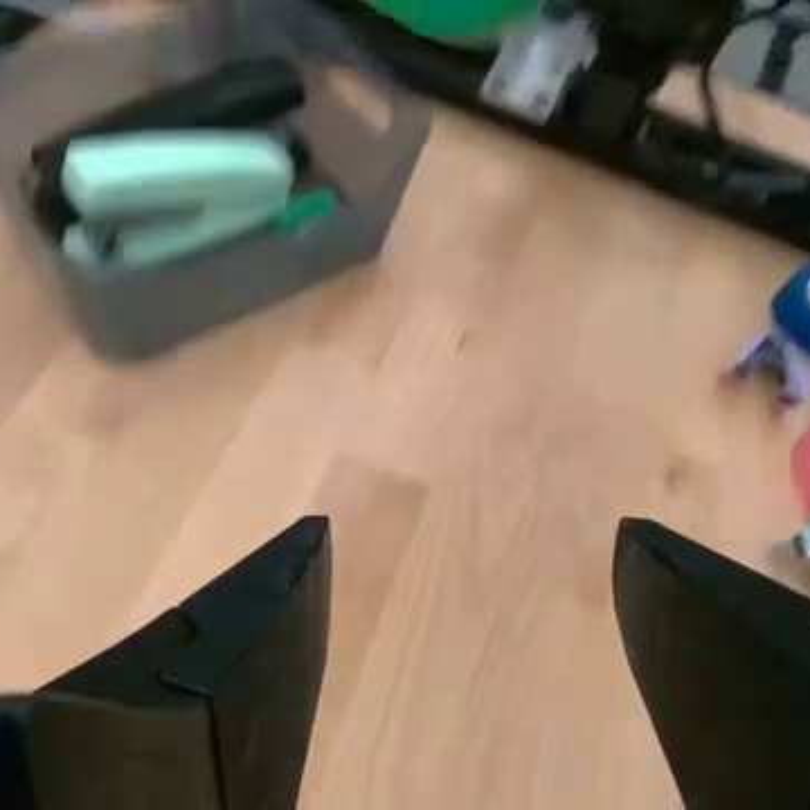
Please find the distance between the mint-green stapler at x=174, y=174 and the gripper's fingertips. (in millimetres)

I estimate 295 millimetres.

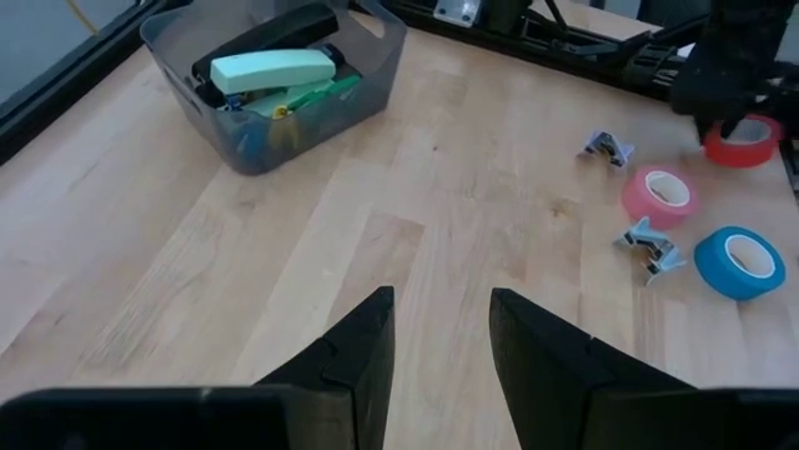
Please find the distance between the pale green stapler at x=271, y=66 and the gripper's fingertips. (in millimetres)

I estimate 319 millimetres.

